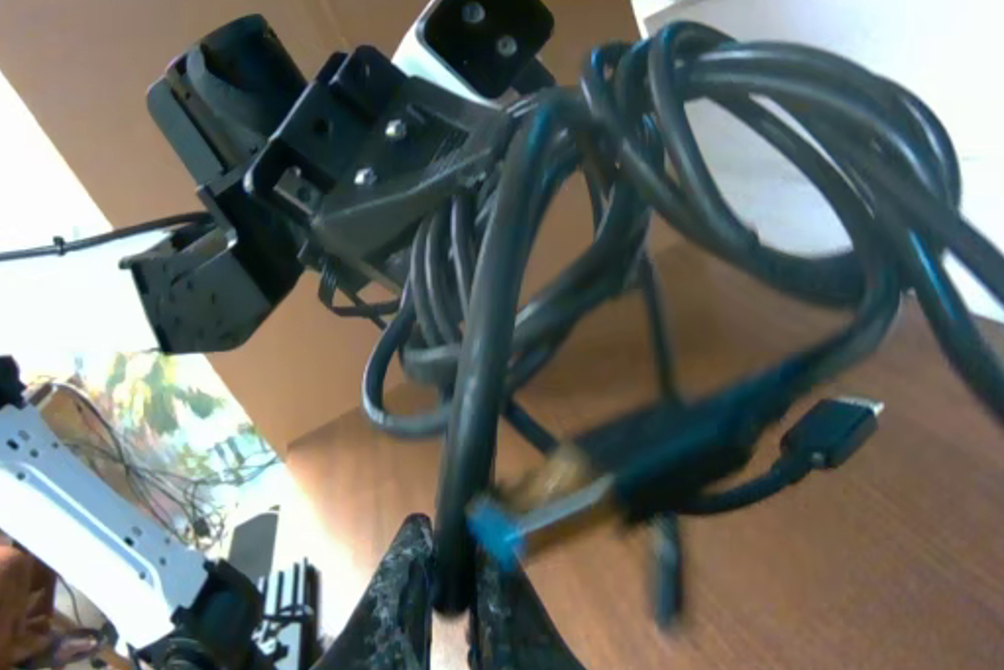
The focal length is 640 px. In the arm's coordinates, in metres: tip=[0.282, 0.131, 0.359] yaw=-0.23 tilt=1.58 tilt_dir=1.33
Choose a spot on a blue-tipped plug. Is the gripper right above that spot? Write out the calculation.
Blue-tipped plug: at (515, 527)
Where the gripper would land: below the picture
Offset right in the picture: about 0.010 m
Offset up in the picture: about -0.005 m (measured in the arm's xy plane; from this camera angle, the point appears above the landing spot)
Picture right, in the arm's axes = (cos(yaw), sin(yaw)) = (cos(-0.23), sin(-0.23)) = (0.974, -0.228)
Picture up, in the arm's axes = (-sin(yaw), cos(yaw)) = (0.228, 0.974)
Move = offset right * picture right + offset up * picture up = 0.010 * (0.974, -0.228) + (-0.005) * (0.228, 0.974) = (0.009, -0.007) m
New position = tip + move = (0.282, 0.131) + (0.009, -0.007) = (0.291, 0.124) m
Distance to move = sqrt(0.009^2 + (-0.007)^2) = 0.011 m
Lined up (within 0.02 m)? 0.011 < 0.02, so yes
